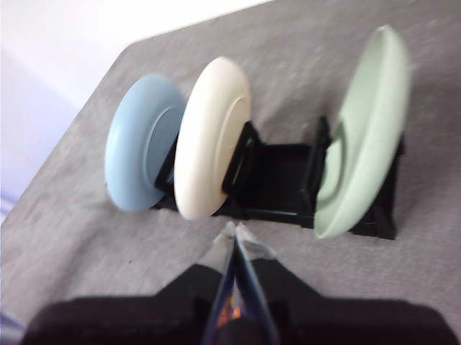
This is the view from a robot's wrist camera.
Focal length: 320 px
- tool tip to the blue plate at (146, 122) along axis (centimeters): 28.4
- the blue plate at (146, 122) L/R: left
